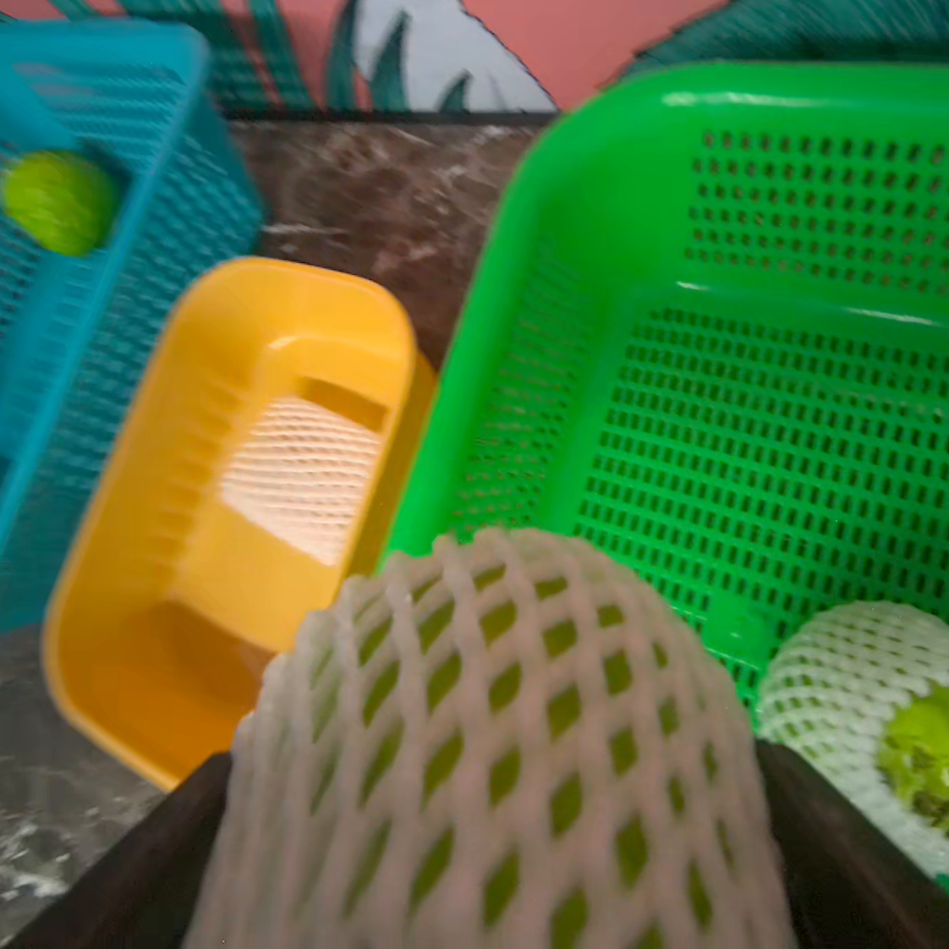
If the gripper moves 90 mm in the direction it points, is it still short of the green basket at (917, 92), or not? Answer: Yes.
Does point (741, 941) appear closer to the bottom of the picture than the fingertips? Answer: Yes.
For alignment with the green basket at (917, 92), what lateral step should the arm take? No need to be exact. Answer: Right by 143 mm.
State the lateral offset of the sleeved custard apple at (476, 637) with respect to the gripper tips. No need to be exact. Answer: Left by 2 mm.
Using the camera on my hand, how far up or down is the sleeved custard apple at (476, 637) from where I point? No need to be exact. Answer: Up by 37 mm.
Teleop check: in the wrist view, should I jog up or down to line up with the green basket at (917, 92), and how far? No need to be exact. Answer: Up by 105 mm.
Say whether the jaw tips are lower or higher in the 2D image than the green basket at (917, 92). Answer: Lower.
